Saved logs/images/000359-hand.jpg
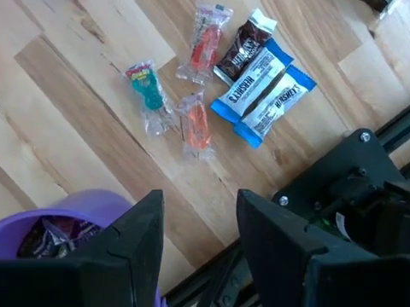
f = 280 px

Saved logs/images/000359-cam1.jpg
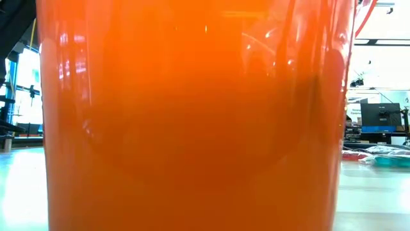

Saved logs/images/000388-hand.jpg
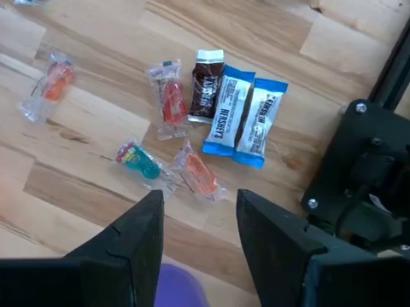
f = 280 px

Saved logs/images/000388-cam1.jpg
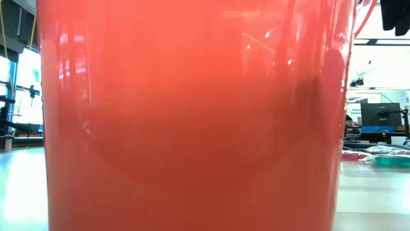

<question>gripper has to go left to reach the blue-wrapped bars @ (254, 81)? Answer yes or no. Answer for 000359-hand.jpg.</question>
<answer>No</answer>
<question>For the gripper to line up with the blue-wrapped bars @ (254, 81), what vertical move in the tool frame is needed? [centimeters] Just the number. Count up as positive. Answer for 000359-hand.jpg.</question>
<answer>+2.6</answer>
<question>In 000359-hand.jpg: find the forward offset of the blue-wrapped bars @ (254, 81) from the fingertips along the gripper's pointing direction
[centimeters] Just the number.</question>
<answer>18.9</answer>
